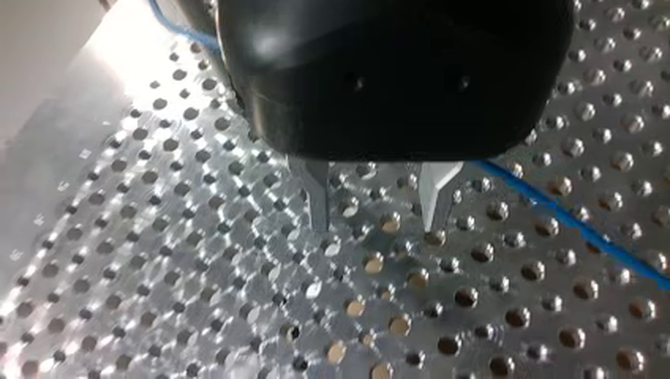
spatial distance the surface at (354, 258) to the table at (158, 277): 9.0 cm.
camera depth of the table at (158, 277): 21.8 cm.
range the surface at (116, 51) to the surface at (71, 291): 14.1 cm.
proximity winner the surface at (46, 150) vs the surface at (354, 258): The surface at (354, 258).
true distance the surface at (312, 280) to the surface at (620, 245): 12.4 cm.
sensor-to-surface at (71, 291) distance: 22.2 cm.
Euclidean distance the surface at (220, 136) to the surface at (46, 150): 9.8 cm.
